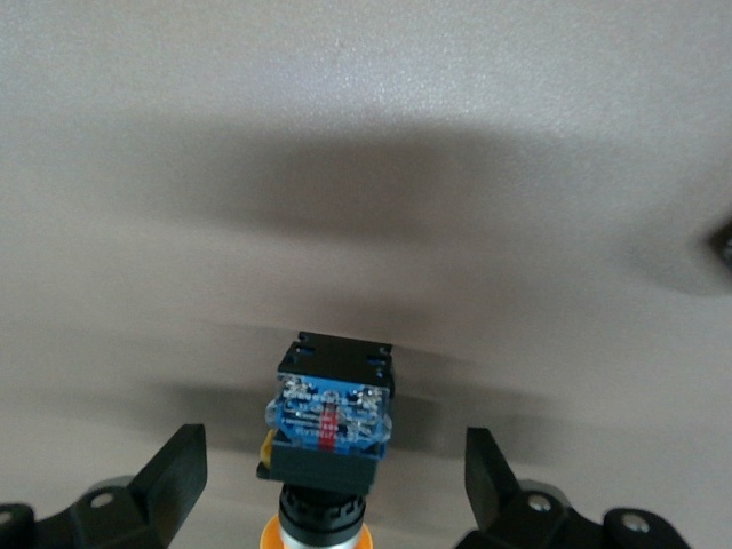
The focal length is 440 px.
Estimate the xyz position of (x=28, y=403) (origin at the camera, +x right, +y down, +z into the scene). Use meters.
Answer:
(-0.132, 0.049, 0.170)

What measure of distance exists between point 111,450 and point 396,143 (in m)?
0.159

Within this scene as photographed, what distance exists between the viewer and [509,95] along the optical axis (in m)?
0.123

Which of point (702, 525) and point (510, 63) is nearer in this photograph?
point (510, 63)

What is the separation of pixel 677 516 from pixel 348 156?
0.565 feet

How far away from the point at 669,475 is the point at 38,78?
9.62 inches

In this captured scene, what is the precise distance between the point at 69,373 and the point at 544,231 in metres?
0.175

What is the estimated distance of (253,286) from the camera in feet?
0.481

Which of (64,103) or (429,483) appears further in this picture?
(429,483)

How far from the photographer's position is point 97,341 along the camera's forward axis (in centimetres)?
15.9

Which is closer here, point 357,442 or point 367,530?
point 357,442

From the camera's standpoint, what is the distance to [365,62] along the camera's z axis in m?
0.124

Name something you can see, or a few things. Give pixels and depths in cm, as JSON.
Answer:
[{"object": "button", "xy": [331, 440], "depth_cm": 12.7}]

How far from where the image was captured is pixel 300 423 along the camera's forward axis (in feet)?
0.418

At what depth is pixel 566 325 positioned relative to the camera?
14.1 cm

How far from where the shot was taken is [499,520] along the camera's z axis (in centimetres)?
9.9

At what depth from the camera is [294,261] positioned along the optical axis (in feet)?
0.469

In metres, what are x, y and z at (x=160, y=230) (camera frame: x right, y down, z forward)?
(-0.068, -0.015, 0.144)
